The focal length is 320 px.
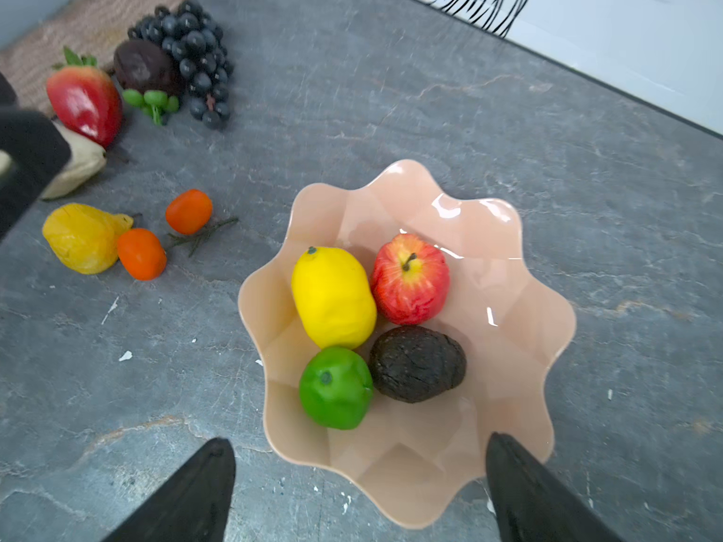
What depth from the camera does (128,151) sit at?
1.126 feet

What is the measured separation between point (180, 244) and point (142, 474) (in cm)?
18.3

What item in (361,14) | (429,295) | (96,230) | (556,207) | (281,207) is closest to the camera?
(429,295)

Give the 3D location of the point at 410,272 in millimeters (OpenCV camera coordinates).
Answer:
(37, 1, 245)

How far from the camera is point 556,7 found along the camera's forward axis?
44.3 centimetres

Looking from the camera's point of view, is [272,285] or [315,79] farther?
[315,79]

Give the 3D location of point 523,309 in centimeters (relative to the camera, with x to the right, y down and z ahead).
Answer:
(13.8, 3.1, 27.1)

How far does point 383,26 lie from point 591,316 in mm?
440

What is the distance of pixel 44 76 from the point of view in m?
0.36

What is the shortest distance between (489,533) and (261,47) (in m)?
0.55

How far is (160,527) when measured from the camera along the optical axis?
0.06m

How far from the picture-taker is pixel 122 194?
1.066ft

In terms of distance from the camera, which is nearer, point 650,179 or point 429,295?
point 429,295

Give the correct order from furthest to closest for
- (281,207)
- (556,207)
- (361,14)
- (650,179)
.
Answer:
(361,14), (650,179), (556,207), (281,207)

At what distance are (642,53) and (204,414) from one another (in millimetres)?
665

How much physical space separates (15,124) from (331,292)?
0.16 metres

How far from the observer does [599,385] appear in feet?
0.98

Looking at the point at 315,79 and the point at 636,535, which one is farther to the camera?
the point at 315,79

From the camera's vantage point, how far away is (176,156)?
1.136 feet

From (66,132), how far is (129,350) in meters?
0.21

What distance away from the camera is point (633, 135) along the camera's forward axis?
1.365 feet

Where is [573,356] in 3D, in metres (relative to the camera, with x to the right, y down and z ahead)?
(0.205, 0.077, 0.308)

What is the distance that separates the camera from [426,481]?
217mm
